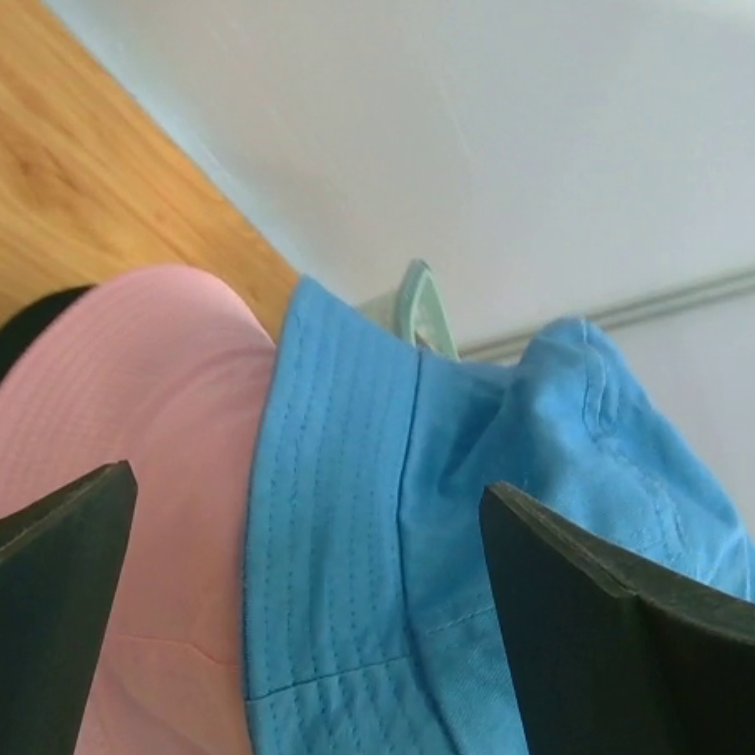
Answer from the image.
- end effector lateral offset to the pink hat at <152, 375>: left 59 mm
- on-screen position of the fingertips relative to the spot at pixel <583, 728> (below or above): above
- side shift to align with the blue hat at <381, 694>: right 20 mm
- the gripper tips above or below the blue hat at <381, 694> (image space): above
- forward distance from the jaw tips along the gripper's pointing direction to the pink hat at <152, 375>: 80 mm
